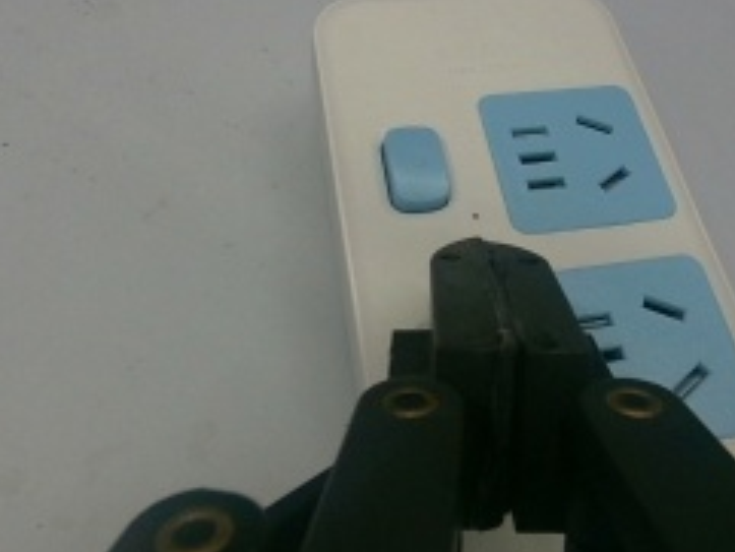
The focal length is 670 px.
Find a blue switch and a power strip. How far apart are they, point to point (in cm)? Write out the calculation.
Blue switch: at (416, 166), depth ~ 12.6 cm
Power strip: at (495, 135), depth ~ 13.4 cm
Offset across the image ~ 1.7 cm
Depth offset = 13.4 - 12.6 = 0.8 cm
Distance = sqrt(offset across the image**2 + depth offset**2) = sqrt(1.7**2 + 0.8**2) = 1.9 cm
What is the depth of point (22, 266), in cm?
14.1
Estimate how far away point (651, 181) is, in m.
0.132
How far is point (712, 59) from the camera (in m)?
0.193
